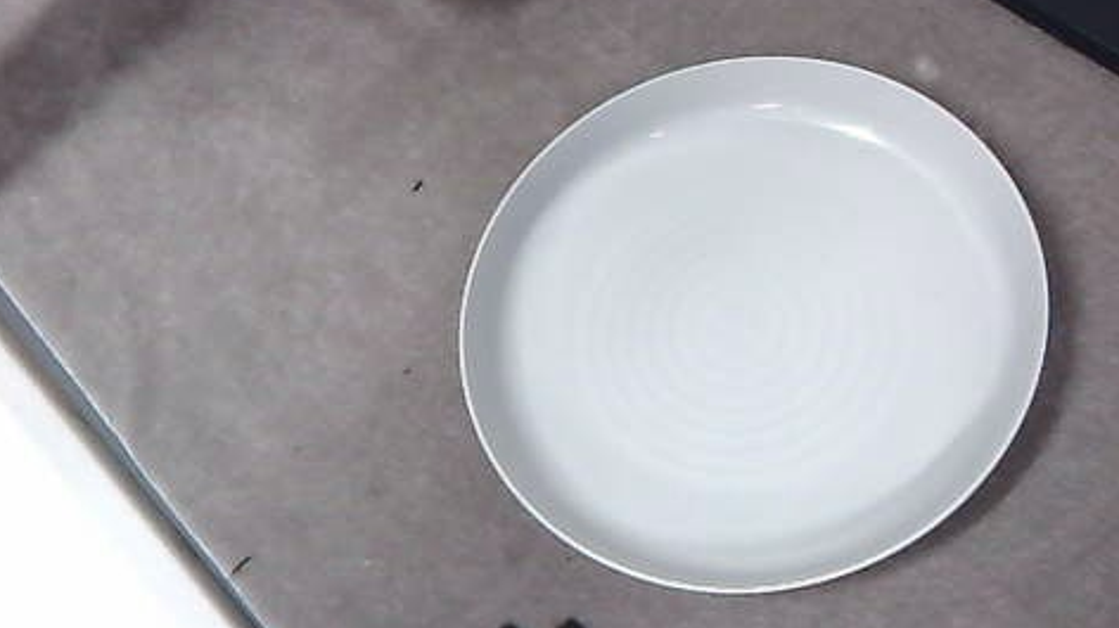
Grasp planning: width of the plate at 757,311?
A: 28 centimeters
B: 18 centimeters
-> B
